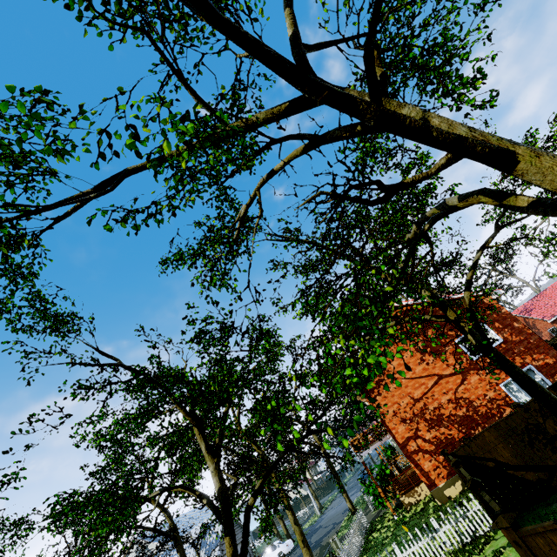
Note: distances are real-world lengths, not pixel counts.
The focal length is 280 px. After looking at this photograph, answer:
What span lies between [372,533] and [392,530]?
3103mm

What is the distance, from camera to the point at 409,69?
754 cm

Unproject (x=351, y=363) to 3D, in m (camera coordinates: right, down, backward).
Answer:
(1.26, 1.47, -4.82)

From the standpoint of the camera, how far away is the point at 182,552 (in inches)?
837

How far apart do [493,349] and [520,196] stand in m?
7.57

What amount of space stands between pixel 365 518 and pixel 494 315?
1698 centimetres

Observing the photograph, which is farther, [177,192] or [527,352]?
[527,352]

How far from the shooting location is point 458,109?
6746 mm

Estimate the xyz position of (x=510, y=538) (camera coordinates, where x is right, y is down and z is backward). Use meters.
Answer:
(3.41, 3.82, -4.10)

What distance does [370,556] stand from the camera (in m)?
14.4

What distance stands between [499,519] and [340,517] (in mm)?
33930

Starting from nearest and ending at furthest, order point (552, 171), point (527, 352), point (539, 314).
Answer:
point (552, 171) < point (527, 352) < point (539, 314)

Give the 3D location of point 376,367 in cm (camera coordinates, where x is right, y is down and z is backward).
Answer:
(152, 138, -432)

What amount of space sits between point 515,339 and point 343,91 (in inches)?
732

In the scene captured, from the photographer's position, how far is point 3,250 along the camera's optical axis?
4.56m

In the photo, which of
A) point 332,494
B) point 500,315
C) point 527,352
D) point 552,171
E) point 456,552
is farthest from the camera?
point 332,494

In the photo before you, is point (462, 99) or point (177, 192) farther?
point (462, 99)

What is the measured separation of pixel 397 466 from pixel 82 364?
87.1 feet

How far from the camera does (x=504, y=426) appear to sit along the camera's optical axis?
10.6m

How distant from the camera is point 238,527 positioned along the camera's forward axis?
33562 mm

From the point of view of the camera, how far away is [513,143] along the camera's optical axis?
424 cm

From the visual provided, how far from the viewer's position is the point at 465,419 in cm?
1534

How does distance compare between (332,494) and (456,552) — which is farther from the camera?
(332,494)
